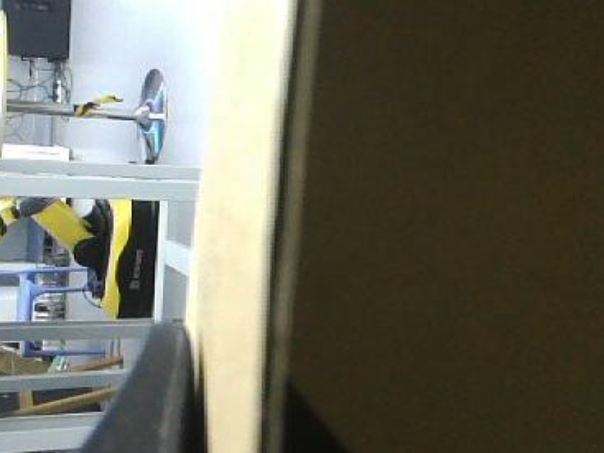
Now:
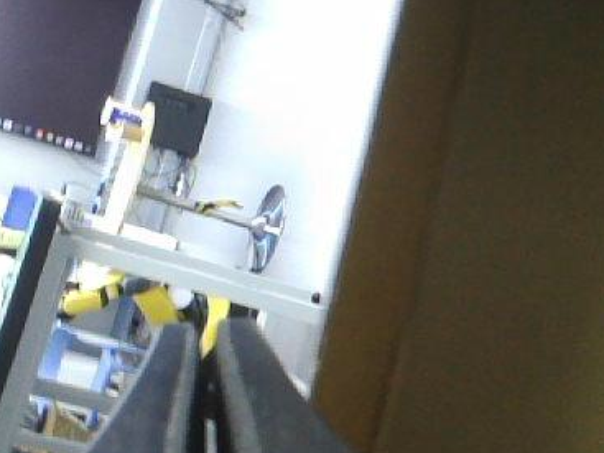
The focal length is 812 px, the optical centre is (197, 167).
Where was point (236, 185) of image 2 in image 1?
[114, 79]
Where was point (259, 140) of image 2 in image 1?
[127, 27]
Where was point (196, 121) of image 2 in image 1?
[60, 20]
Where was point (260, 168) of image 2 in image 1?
[136, 56]
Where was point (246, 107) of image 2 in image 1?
out of view
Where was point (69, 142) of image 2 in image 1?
out of view
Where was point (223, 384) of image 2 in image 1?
on the gripper
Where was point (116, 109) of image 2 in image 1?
out of view
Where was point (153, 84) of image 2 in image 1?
out of view
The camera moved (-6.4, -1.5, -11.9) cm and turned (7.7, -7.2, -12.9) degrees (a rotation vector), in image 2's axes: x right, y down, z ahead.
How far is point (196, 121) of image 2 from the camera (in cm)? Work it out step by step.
Same point in image 1: (60, 20)
Lens distortion: small
Without the rotation = (60, 20) rotated by (-7.7, 7.2, 12.9) degrees = (187, 116)
Disparity in x = 187 - 196 = -9 px, too small to triangulate
Estimated depth: about 567.0 cm
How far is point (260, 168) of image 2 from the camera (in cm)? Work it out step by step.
Same point in image 1: (136, 56)
Lens distortion: small
Without the rotation = (136, 56) rotated by (-7.7, 7.2, 12.9) degrees = (251, 166)
Disparity in x = 251 - 260 = -9 px, too small to triangulate
Estimated depth: about 461.9 cm
